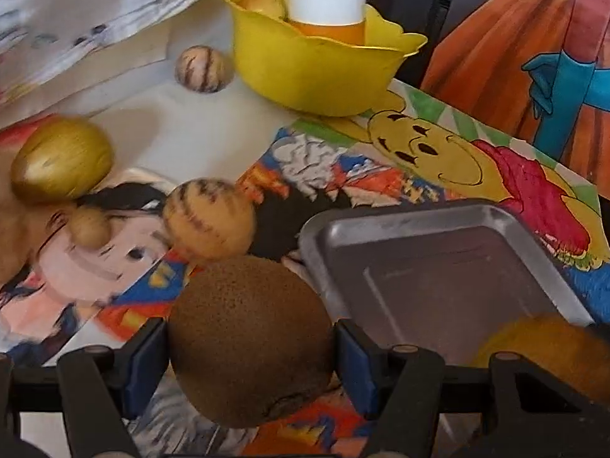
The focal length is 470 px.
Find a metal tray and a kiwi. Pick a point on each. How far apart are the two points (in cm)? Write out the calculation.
Metal tray: pixel (433, 277), depth ≈ 30.5 cm
Kiwi: pixel (251, 336), depth ≈ 12.8 cm
Gap in the image plane ≈ 12.7 cm
Depth gap = 30.5 − 12.8 = 17.7 cm
Straight-line distance = √(gap in the image plane² + depth gap²) = √(12.7² + 17.7²) = 21.8 cm
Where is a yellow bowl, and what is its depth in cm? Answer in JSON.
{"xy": [310, 74], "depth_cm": 41.4}
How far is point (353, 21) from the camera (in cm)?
41.5
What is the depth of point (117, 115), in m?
0.40
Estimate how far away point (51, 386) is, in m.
0.09
